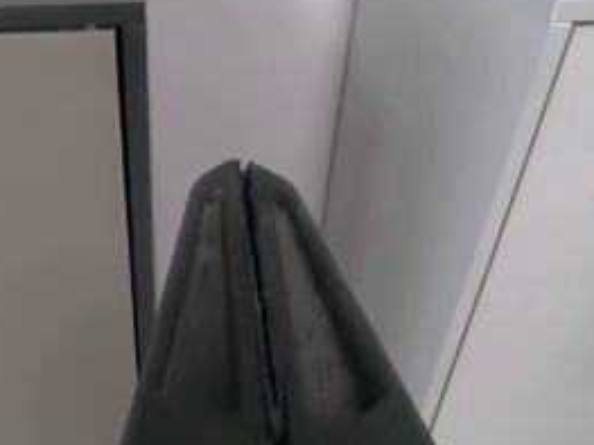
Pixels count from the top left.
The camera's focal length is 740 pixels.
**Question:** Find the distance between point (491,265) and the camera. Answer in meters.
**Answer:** Close to 0.370 m.

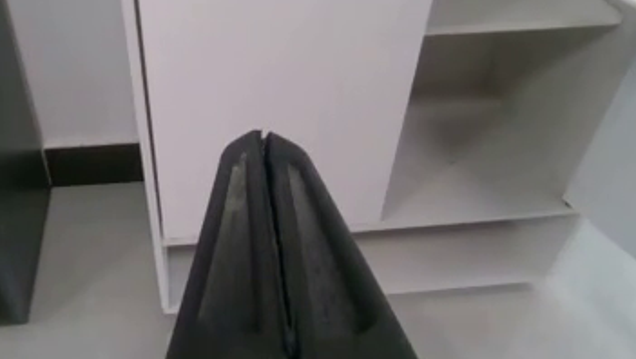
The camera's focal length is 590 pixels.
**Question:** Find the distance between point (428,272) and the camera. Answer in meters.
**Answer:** Close to 0.695 m.

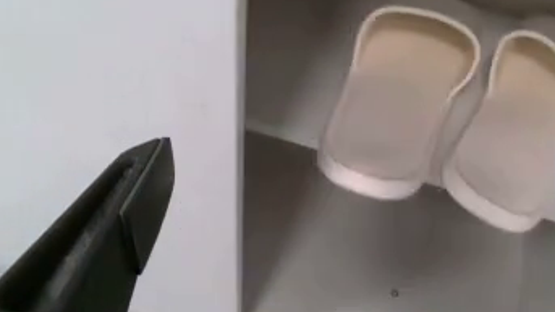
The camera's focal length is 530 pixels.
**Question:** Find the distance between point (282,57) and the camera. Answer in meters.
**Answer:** Close to 0.390 m.

